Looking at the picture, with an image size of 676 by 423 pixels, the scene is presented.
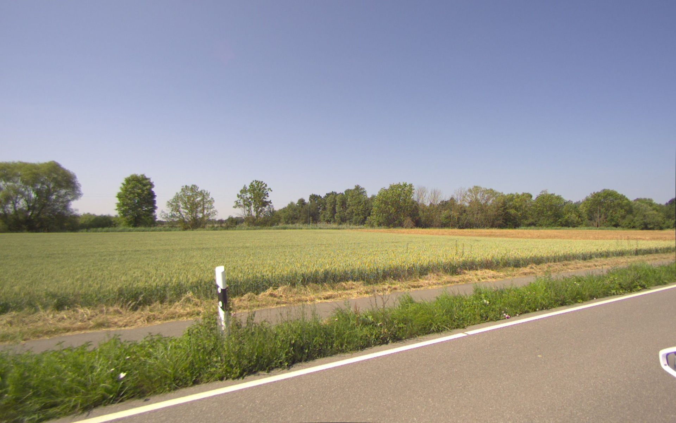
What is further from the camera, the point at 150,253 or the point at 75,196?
the point at 75,196

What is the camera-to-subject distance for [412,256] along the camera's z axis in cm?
1285

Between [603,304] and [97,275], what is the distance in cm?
1156

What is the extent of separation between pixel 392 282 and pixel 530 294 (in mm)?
4023

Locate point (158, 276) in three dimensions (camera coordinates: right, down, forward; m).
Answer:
(-4.42, 1.46, 8.41)

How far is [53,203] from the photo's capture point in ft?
254

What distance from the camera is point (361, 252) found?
15.7 metres

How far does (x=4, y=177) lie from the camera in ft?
229

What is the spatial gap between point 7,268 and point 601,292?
53.3 ft

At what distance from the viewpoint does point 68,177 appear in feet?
255

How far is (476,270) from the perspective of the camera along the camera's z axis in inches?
483

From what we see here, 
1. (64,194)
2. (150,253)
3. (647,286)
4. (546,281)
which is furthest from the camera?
(64,194)

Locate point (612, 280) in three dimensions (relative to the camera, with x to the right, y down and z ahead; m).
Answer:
(6.39, 1.50, 8.15)

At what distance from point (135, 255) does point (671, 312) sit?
55.8ft

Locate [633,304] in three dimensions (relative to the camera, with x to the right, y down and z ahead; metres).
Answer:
(5.50, 1.63, 6.50)

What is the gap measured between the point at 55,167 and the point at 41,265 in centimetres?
8340

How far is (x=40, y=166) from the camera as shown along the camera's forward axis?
238 feet

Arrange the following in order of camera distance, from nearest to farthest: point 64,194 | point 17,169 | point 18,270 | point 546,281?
1. point 546,281
2. point 18,270
3. point 17,169
4. point 64,194

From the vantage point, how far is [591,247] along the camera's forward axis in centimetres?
1812

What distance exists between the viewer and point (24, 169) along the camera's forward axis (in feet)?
231

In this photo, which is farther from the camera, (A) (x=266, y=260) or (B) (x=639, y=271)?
(A) (x=266, y=260)

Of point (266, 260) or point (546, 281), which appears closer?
point (546, 281)

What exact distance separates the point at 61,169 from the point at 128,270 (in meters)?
86.5
